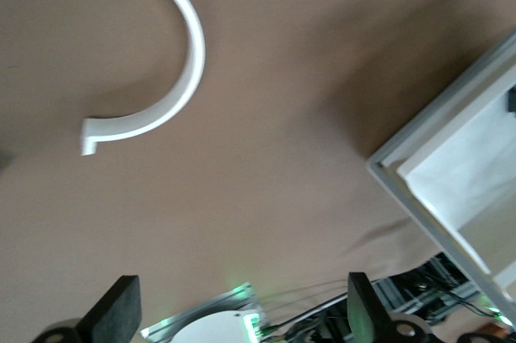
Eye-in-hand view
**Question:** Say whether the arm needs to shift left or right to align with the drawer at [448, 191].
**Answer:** right

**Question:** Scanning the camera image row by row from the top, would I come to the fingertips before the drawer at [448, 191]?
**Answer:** no

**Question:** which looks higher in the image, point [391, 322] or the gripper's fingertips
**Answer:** the gripper's fingertips

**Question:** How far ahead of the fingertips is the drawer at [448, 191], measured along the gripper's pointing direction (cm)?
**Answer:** 25.9

